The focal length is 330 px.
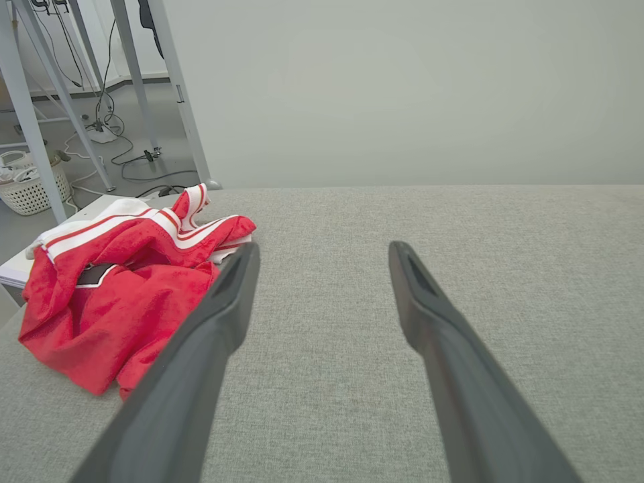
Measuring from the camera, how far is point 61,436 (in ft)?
0.703

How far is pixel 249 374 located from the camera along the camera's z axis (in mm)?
241

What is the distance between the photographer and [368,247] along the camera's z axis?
34.1cm

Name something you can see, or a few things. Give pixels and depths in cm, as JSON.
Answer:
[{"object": "red cloth", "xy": [117, 302], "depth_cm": 23.3}]

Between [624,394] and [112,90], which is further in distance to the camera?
[112,90]

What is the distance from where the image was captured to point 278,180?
0.729 m

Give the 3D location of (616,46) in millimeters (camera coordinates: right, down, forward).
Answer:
(468, -309, 500)

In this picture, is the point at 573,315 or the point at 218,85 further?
the point at 218,85

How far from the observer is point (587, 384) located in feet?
0.732

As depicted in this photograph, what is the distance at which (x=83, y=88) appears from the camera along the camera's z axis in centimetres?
223.8

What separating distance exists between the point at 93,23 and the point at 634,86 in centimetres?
298.9

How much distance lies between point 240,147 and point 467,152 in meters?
0.461

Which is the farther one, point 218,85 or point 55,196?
point 55,196

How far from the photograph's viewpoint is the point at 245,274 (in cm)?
8.9

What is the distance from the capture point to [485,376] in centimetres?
6.3

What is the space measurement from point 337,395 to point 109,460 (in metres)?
0.197

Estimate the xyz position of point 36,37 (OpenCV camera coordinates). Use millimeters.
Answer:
(-909, -650, 947)

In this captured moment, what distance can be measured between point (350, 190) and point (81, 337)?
14.07 inches
